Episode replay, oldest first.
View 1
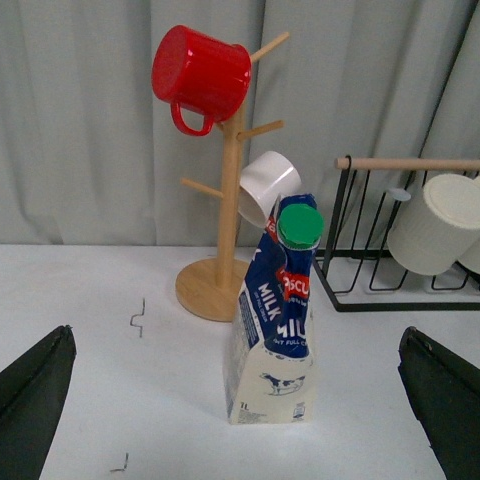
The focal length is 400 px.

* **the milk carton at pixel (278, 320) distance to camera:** 30 cm
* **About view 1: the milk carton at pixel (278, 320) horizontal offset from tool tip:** Right by 6 cm
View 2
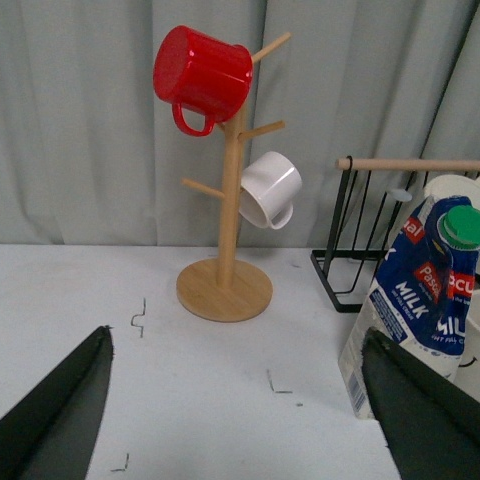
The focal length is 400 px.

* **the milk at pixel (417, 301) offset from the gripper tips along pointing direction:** 19 cm
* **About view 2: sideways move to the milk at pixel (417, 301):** Right by 18 cm
